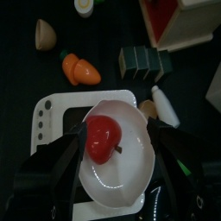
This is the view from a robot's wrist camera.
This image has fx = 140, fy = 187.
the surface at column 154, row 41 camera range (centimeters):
28
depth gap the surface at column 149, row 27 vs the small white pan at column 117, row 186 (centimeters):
8
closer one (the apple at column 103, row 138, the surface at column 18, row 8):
apple at column 103, row 138
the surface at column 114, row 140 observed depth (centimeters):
19
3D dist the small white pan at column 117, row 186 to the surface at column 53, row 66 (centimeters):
20
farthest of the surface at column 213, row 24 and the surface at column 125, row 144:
surface at column 213, row 24
